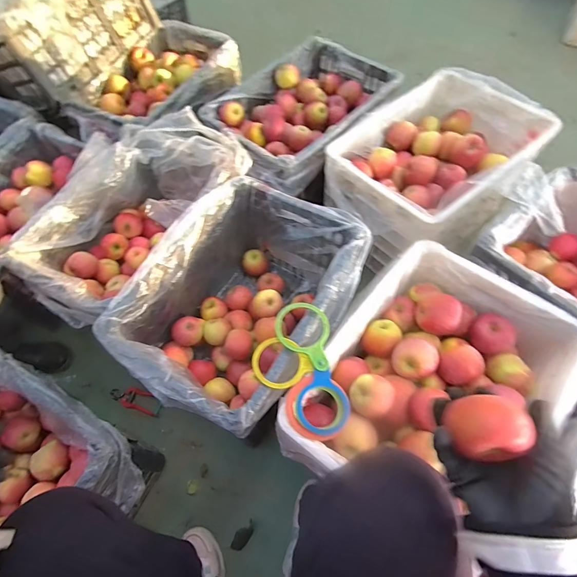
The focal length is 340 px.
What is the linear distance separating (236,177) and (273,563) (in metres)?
0.860

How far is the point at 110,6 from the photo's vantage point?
3.436ft

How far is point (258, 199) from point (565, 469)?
71.4cm

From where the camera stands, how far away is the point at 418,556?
33.1 centimetres

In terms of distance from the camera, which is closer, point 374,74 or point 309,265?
point 309,265

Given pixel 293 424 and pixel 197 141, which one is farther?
pixel 197 141

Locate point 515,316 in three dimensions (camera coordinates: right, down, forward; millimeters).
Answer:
(437, 61, 697)

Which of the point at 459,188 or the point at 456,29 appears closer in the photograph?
the point at 459,188

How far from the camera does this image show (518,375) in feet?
2.088

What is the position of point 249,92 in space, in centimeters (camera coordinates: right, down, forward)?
(-11.9, -56.1, 103.0)

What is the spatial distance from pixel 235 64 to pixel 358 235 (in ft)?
2.702

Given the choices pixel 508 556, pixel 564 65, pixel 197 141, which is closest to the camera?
pixel 508 556

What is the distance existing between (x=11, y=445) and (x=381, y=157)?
1.039 m

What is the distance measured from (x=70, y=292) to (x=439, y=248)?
2.443ft

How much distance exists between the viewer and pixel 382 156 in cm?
89.9

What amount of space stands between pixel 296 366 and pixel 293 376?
1.9 cm

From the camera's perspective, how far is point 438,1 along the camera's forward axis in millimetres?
1851

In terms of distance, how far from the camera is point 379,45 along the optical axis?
176.1 centimetres

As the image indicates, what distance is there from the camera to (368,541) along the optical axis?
34.6 cm

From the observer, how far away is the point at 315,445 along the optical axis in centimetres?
53.5

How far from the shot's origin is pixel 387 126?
0.966 meters

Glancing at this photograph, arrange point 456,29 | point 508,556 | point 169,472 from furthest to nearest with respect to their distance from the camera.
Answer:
point 456,29
point 169,472
point 508,556

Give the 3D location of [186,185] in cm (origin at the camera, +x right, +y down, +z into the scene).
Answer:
(-28.0, -27.2, 92.5)
